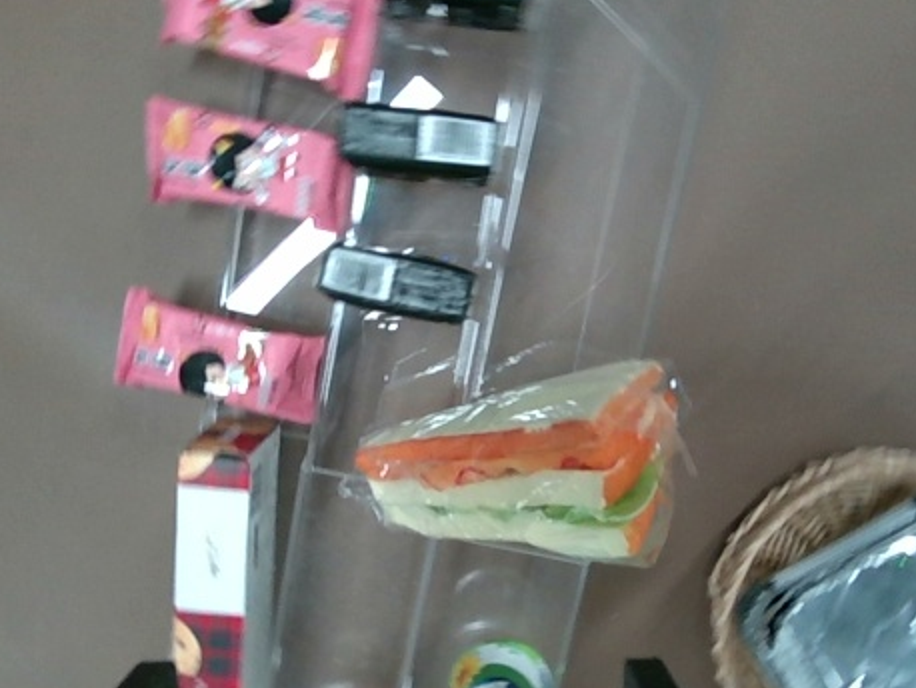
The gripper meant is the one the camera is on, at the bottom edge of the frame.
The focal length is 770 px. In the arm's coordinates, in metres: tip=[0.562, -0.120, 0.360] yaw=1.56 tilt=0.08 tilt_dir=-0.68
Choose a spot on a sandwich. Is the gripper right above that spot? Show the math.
Sandwich: pixel (553, 467)
Where the gripper would land: (454, 456)
Gap right in the picture ≈ 0.039 m
Gap up in the picture ≈ 0.003 m
Picture right, in the arm's axes = (cos(yaw), sin(yaw)) = (cos(1.56), sin(1.56)) = (0.011, 1.000)
Picture up, in the arm's axes = (-sin(yaw), cos(yaw)) = (-1.000, 0.011)
Move = gap right × picture right + gap up × picture up = 0.039 × (0.011, 1.000) + 0.003 × (-1.000, 0.011) = (-0.003, 0.039) m
Goal = tip + move = (0.562, -0.120) + (-0.003, 0.039) = (0.559, -0.081) m
Length of the move = √((-0.003)² + 0.039²) = 0.039 m
Lined up (within 0.02 m)? 0.039 ≥ 0.02, so no
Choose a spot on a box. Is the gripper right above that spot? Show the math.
Box: pixel (229, 471)
Where the gripper would land: (454, 456)
Gap right in the picture ≈ -0.128 m
Gap up in the picture ≈ -0.030 m
Picture right, in the arm's axes = (cos(yaw), sin(yaw)) = (cos(1.56), sin(1.56)) = (0.011, 1.000)
Picture up, in the arm's axes = (-sin(yaw), cos(yaw)) = (-1.000, 0.011)
Move = gap right × picture right + gap up × picture up = -0.128 × (0.011, 1.000) + (-0.030) × (-1.000, 0.011) = (0.029, -0.128) m
Goal = tip + move = (0.562, -0.120) + (0.029, -0.128) = (0.591, -0.248) m
Length of the move = √(0.029² + (-0.128)²) = 0.131 m
Lined up (within 0.02 m)? 0.131 ≥ 0.02, so no
